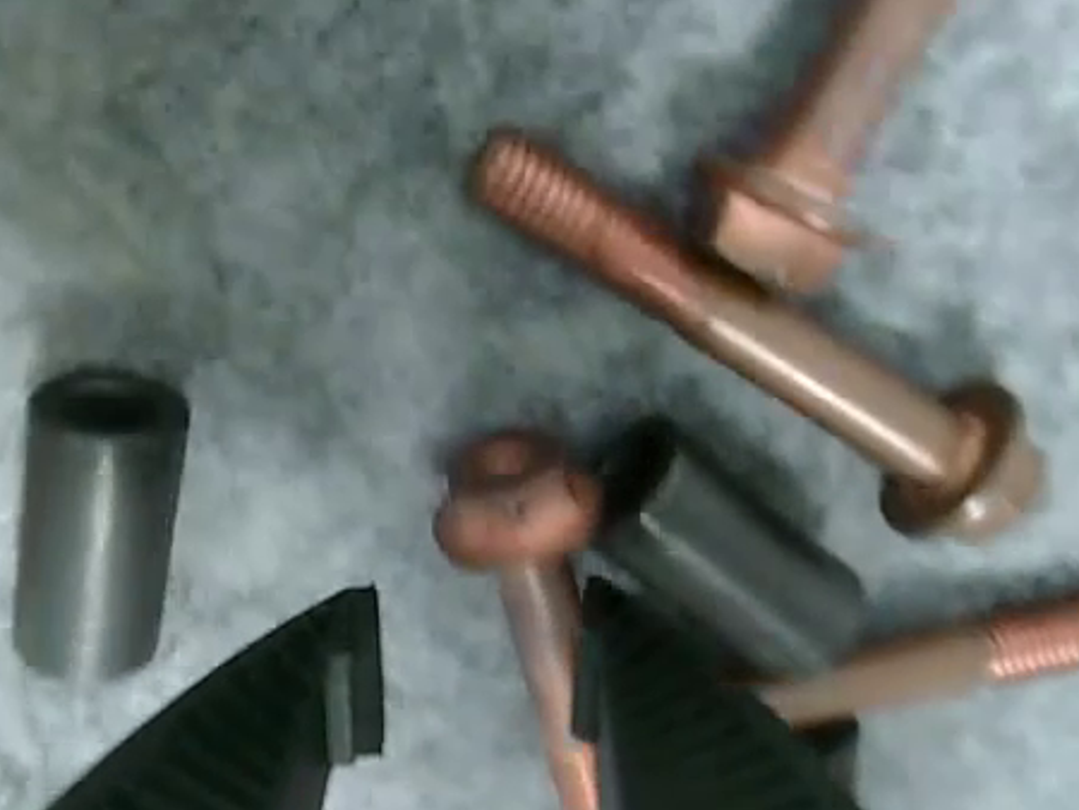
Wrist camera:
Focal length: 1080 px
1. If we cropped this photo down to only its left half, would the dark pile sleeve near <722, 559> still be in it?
no
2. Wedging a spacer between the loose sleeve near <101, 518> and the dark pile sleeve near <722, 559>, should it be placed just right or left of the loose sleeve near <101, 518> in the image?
right
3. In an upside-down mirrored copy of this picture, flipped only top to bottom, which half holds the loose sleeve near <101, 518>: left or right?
left
